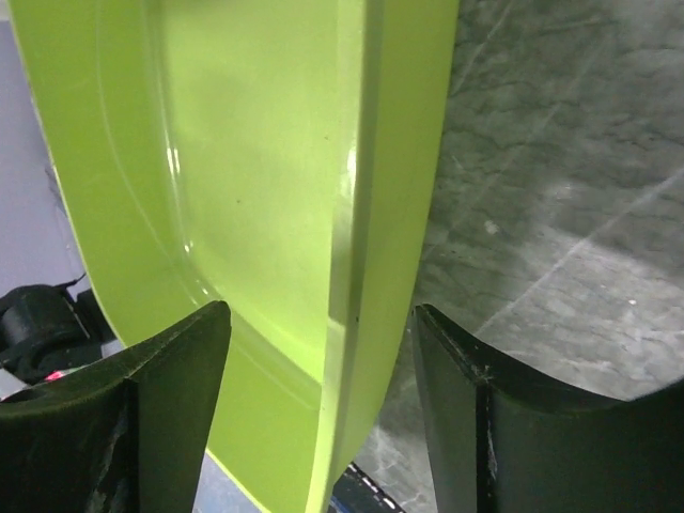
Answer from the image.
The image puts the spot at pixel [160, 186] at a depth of 14.7 in.
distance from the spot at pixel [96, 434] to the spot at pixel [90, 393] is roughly 0.4 in
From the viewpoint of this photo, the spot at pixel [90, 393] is 2.9 in away.
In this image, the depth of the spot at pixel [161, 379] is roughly 3.6 in.
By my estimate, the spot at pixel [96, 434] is 2.6 in from the camera.
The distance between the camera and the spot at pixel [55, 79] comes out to 11.6 in.
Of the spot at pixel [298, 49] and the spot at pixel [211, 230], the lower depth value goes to the spot at pixel [298, 49].
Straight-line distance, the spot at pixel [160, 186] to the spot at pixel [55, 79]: 4.1 in.
